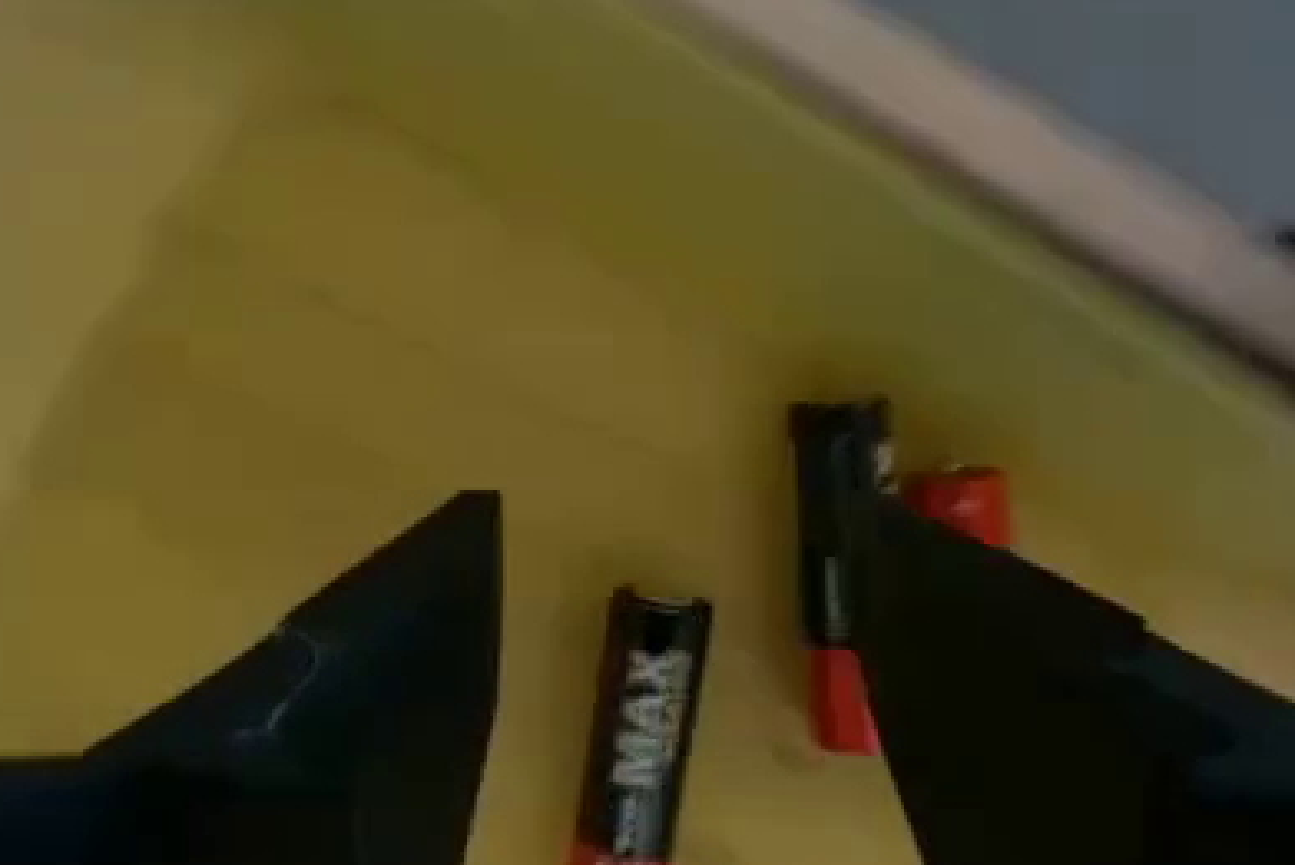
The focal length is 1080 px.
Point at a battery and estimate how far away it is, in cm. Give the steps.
Location: (650, 671)
Opposite edges: (588, 762), (679, 776)
Size in the image = sqrt((679 - 588)**2 + (776 - 762)**2) = 92 px
True size ~ 1.3 cm
Depth = focal length * true size / size in the image = 1080 * 1.3 / 92 = 15.3 cm
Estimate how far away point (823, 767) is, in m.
0.165
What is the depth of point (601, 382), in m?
0.161
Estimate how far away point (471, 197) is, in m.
0.159
